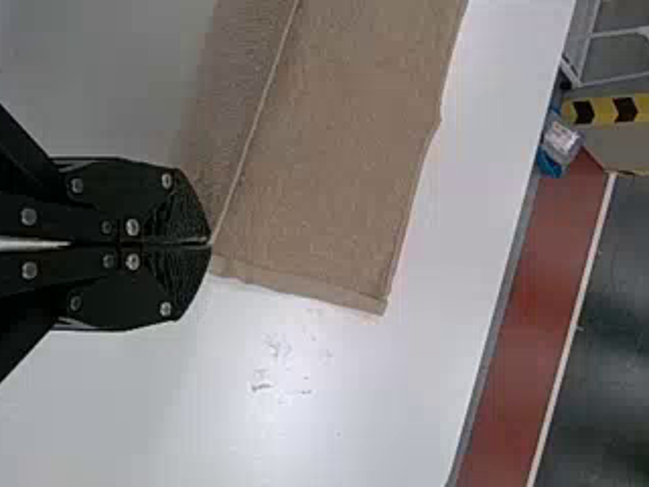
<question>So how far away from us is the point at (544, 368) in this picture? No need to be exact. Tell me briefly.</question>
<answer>Around 2.5 meters.</answer>
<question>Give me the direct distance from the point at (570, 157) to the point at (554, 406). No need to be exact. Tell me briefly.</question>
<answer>1.6 meters</answer>
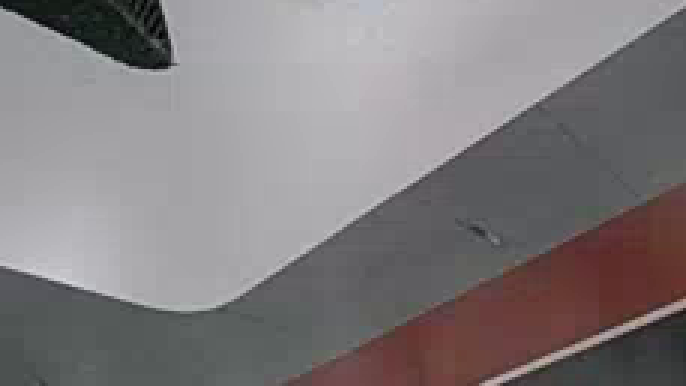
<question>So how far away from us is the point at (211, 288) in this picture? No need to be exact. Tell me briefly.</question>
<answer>Around 0.4 meters.</answer>
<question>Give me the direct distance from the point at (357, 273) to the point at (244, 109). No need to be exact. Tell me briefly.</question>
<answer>1.8 meters</answer>
